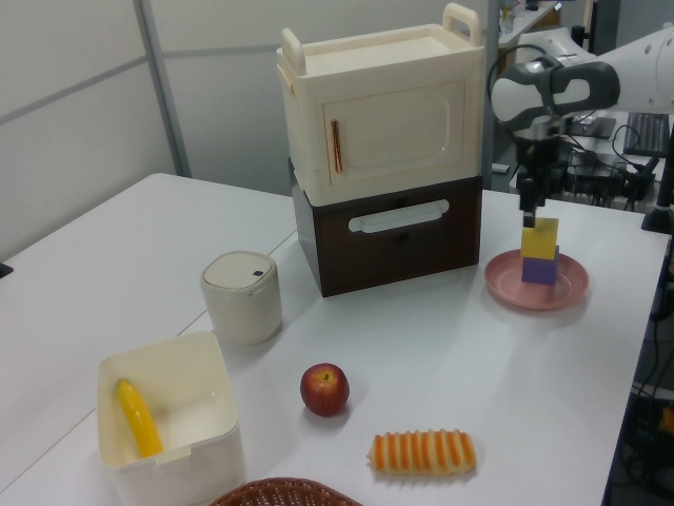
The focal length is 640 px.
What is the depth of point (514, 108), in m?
0.974
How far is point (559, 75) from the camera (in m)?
0.881
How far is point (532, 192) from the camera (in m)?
1.136
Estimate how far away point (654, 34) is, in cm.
79.2
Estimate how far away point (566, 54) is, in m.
1.004
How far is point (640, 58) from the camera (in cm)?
78.7
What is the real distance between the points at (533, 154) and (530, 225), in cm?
13.2
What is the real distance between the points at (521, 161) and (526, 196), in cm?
6.6
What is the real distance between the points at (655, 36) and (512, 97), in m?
0.226
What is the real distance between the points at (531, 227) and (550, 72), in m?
0.364
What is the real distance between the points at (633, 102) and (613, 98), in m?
0.024
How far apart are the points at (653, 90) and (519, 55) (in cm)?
33.1
